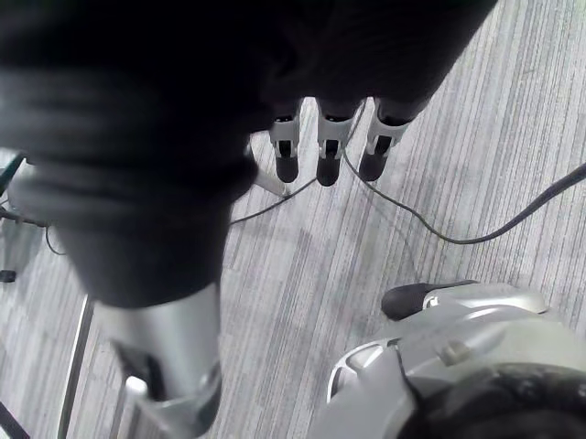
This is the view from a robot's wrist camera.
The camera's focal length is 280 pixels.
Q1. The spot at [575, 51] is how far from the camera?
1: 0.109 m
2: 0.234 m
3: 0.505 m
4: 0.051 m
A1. 3

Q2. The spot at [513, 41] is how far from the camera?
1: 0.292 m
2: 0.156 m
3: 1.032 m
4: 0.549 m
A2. 4

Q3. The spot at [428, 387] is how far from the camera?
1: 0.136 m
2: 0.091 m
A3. 1

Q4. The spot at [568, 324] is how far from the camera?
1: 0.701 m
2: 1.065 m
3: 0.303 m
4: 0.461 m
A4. 4

